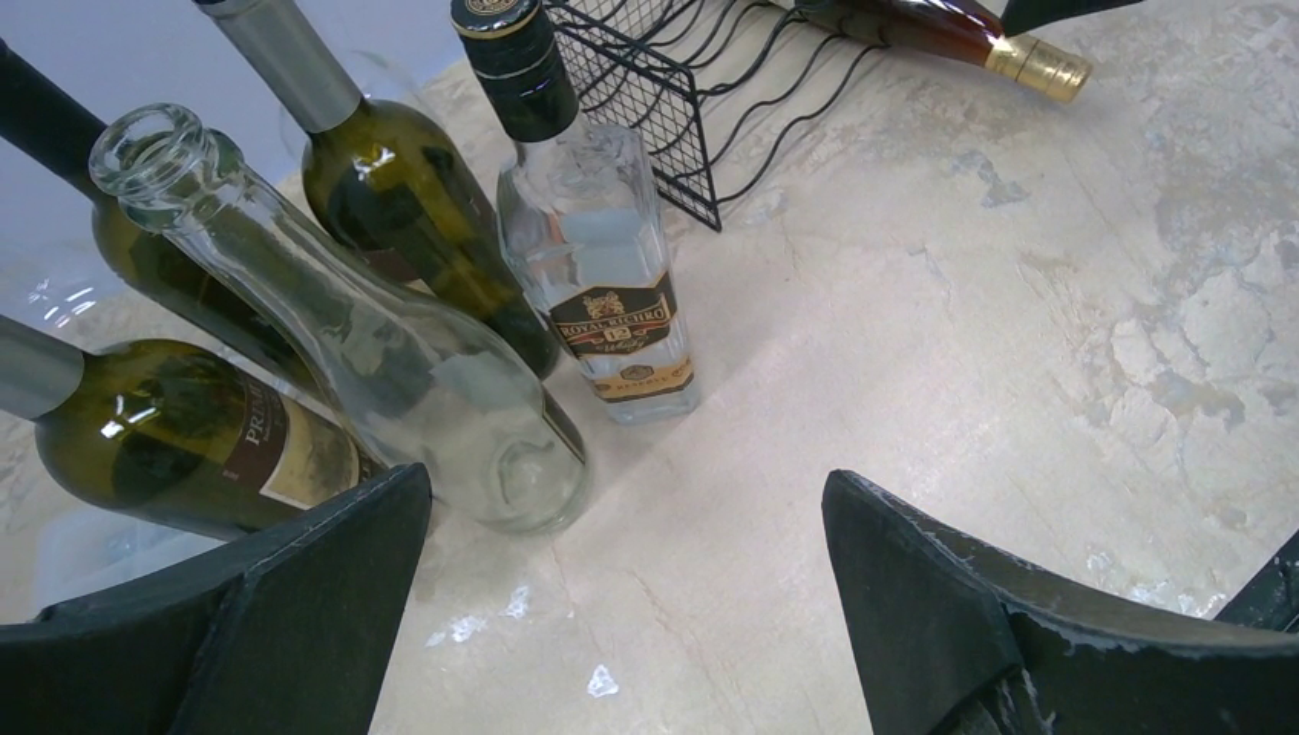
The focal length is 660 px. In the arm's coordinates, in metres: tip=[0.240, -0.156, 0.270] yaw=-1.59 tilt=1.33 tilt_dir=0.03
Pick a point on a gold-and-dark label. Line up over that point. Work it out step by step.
Gold-and-dark label: pixel (615, 317)
Going straight down, the gripper lands at: (730, 624)
Error right in the picture ≈ -0.036 m
Error up in the picture ≈ 0.120 m
Picture right, in the arm's axes = (cos(yaw), sin(yaw)) = (cos(-1.59), sin(-1.59)) = (-0.019, -1.000)
Picture up, in the arm's axes = (-sin(yaw), cos(yaw)) = (1.000, -0.019)
Move = error right × picture right + error up × picture up = -0.036 × (-0.019, -1.000) + 0.120 × (1.000, -0.019) = (0.121, 0.034) m
Target = tip + move = (0.240, -0.156) + (0.121, 0.034) = (0.361, -0.122) m
Length of the move = √(0.121² + 0.034²) = 0.126 m
Already lined up (within 0.02 m)? 0.126 ≥ 0.02, so no
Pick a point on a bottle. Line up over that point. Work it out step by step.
Bottle: pixel (584, 244)
Going straight down, the gripper lands at: (730, 624)
Error right in the picture ≈ -0.035 m
Error up in the picture ≈ 0.122 m
Picture right, in the arm's axes = (cos(yaw), sin(yaw)) = (cos(-1.59), sin(-1.59)) = (-0.019, -1.000)
Picture up, in the arm's axes = (-sin(yaw), cos(yaw)) = (1.000, -0.019)
Move = error right × picture right + error up × picture up = -0.035 × (-0.019, -1.000) + 0.122 × (1.000, -0.019) = (0.123, 0.033) m
Target = tip + move = (0.240, -0.156) + (0.123, 0.033) = (0.363, -0.123) m
Length of the move = √(0.123² + 0.033²) = 0.127 m
Already lined up (within 0.02 m)? 0.127 ≥ 0.02, so no
